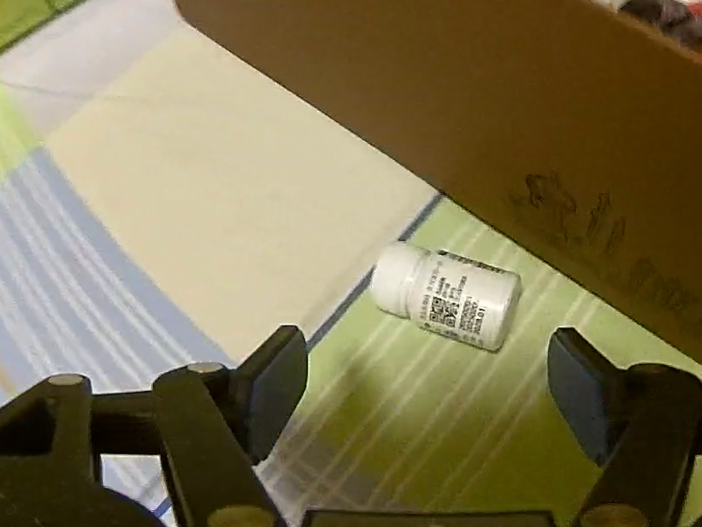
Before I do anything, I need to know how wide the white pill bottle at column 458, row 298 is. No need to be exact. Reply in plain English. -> The estimated width of the white pill bottle at column 458, row 298 is 27mm.
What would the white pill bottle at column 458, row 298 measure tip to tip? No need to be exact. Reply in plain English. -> Physically, the white pill bottle at column 458, row 298 is about 49mm in length.
